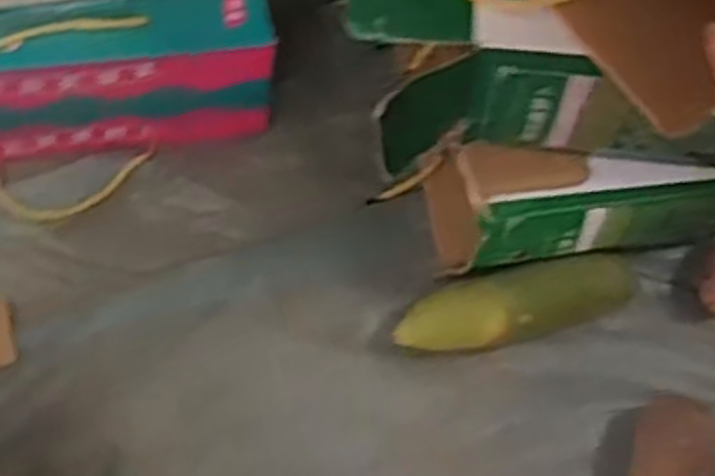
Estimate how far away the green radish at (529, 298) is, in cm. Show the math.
Endpoints: (392, 336), (635, 275)
Real span ≈ 20.8 cm
Span in the image = √((635 - 392)² + (336 - 275)²) = 251 px
Focal length ≈ 1000 px
Distance from the camera = focal length · real span / span in the image = 1000 · 20.8 / 251 = 82.9 cm
